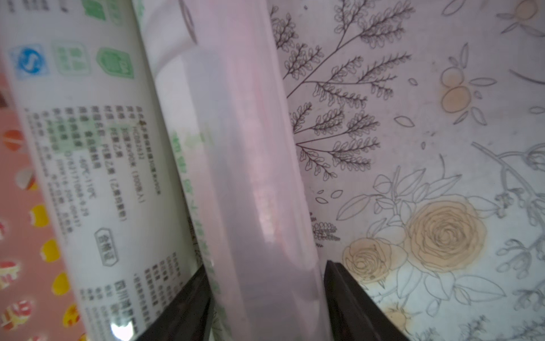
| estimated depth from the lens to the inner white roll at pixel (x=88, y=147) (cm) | 6.7 |
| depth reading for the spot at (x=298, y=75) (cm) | 9.8 |
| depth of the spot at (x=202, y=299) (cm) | 8.0 |
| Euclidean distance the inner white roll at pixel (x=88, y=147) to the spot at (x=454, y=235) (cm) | 17.1 |
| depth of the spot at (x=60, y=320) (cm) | 8.0 |
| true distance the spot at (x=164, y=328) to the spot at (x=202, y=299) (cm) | 1.9 |
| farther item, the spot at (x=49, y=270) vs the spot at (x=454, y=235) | spot at (x=454, y=235) |
